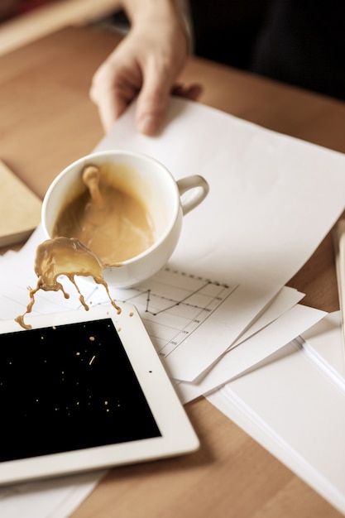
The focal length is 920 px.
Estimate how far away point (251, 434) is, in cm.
56.7
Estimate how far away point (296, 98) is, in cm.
82.9
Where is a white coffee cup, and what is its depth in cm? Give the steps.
Pixel: (150, 196)
Edge pixels: (53, 181), (180, 221)
Size in pixels = sqrt((180 - 53)^2 + (221 - 181)^2) = 133 px
Physical size ≈ 9.2 cm
Depth = focal length * physical size / size in pixels = 920 * 9.2 / 133 = 63.6 cm
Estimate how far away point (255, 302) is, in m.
0.64
